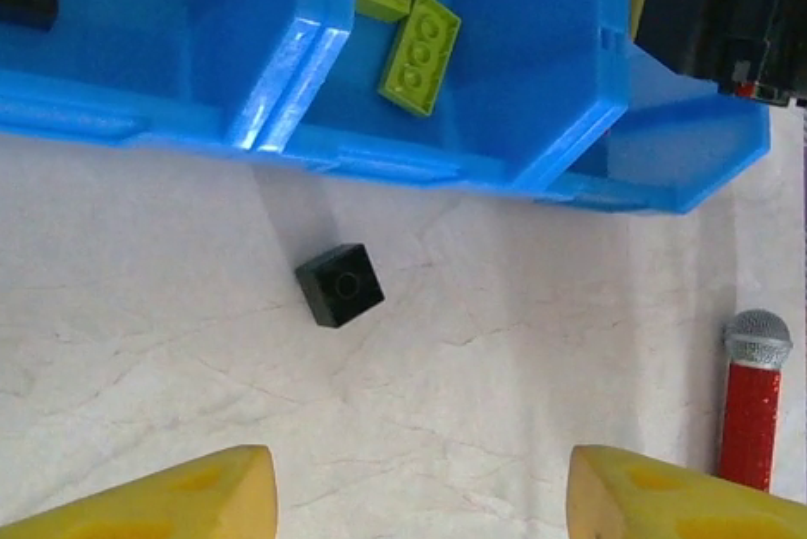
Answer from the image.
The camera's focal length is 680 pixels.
Trimming the image upward from its lower edge, which of the lime-green lego at (418, 59) or the black cube at (339, 283) is the first to be trimmed off?
[A] the black cube
[B] the lime-green lego
A
After a quarter turn clockwise of the image, which of the black cube at (339, 283) or the lime-green lego at (418, 59) lies closer to the left edge?
[A] the lime-green lego
[B] the black cube
B
